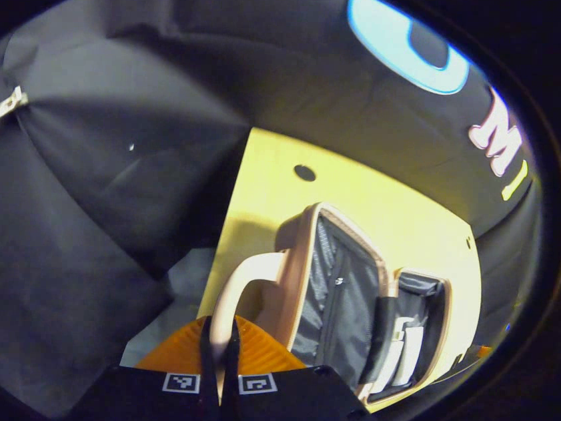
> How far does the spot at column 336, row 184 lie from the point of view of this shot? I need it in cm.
The camera is separated from the spot at column 336, row 184 by 44.3 cm.
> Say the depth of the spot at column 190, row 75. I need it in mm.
Relative to the camera, the spot at column 190, row 75 sits at a depth of 273 mm.
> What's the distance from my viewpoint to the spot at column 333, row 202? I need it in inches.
The spot at column 333, row 202 sits 16.2 in from the camera.
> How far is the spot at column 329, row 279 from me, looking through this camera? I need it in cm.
Seen from the camera, the spot at column 329, row 279 lies at a depth of 22.4 cm.
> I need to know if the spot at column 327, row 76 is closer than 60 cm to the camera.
yep
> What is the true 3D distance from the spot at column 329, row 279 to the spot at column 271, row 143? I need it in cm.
distance from the spot at column 329, row 279 to the spot at column 271, row 143 is roughly 33.1 cm
